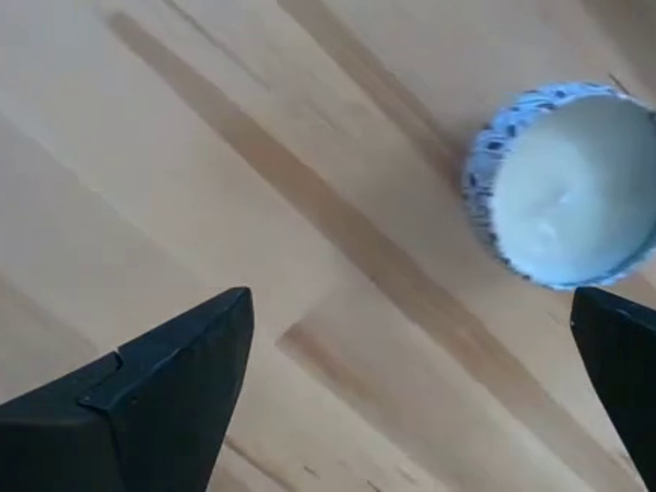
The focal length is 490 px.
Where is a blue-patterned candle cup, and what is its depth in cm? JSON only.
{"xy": [572, 184], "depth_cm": 14.5}
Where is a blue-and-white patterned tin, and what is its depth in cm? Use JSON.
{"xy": [539, 101], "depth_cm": 13.6}
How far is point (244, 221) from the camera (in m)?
0.17
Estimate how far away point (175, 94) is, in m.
0.16
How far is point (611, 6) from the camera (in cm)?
15.8
